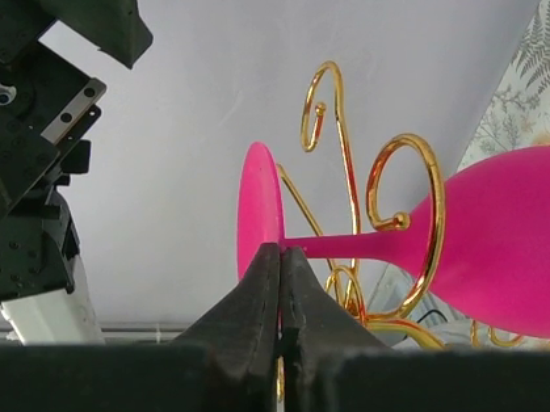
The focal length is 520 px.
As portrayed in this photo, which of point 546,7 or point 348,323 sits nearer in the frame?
point 348,323

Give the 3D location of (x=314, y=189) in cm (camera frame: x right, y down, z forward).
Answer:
(5.9, -2.5, 77.1)

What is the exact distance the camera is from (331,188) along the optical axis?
77.4cm

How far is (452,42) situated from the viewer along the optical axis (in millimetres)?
644

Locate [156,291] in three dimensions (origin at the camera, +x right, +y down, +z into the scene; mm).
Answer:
(-196, 142, 865)

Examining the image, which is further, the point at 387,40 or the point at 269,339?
the point at 387,40

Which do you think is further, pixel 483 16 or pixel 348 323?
pixel 483 16

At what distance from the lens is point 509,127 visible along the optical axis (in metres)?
0.61

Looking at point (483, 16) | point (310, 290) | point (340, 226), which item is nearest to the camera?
point (310, 290)

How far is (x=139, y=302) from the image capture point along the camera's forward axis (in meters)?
0.88

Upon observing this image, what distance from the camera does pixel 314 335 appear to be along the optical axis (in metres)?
0.08

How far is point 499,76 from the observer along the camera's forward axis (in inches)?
25.10

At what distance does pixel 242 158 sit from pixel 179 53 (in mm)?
173

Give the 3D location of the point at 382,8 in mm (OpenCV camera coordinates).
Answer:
(129, -237, 603)

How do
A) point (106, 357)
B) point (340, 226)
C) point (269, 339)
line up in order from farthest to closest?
point (340, 226) → point (269, 339) → point (106, 357)

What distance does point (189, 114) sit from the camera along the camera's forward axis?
65.9 centimetres

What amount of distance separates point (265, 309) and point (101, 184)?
662 mm

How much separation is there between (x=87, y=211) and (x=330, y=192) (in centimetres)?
35.4

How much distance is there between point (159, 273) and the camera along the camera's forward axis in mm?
838

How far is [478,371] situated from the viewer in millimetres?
32

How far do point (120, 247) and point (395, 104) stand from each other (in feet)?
1.50

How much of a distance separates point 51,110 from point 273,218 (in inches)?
7.61

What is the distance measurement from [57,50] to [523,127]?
1.786 ft
